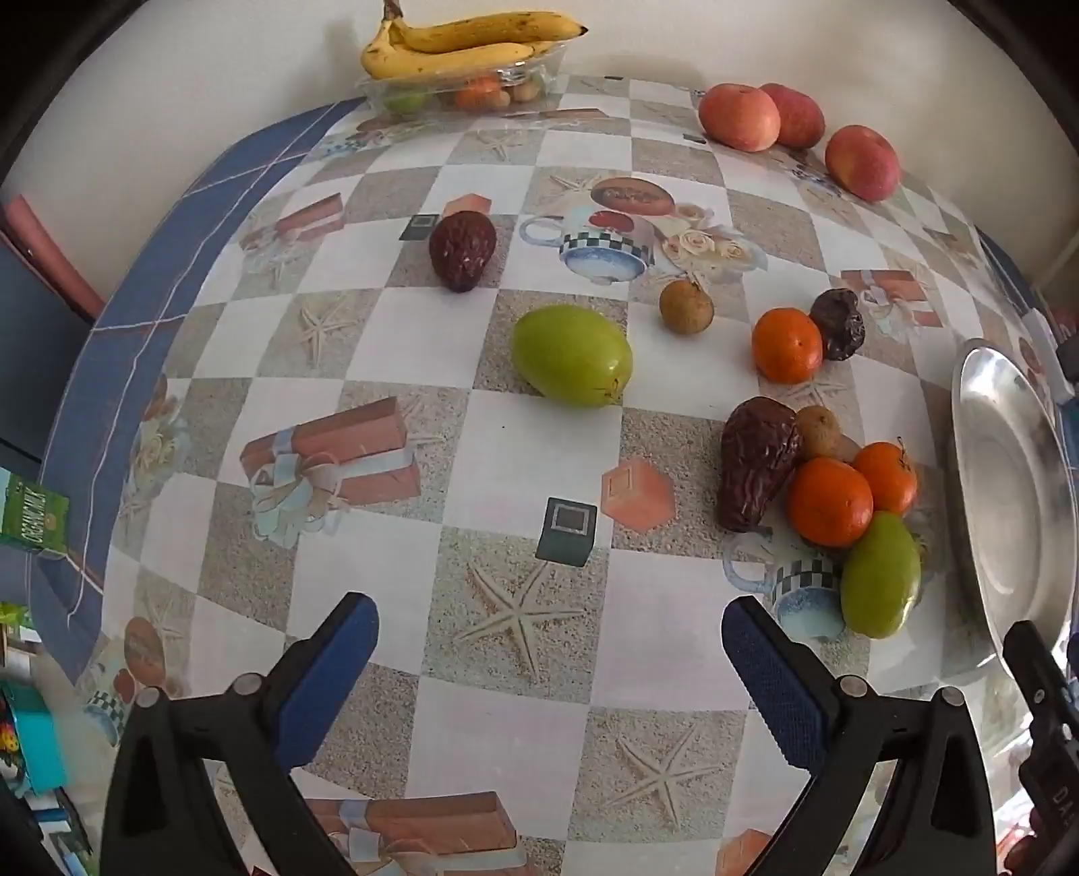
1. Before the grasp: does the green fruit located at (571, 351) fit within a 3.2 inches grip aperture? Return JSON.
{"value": true}
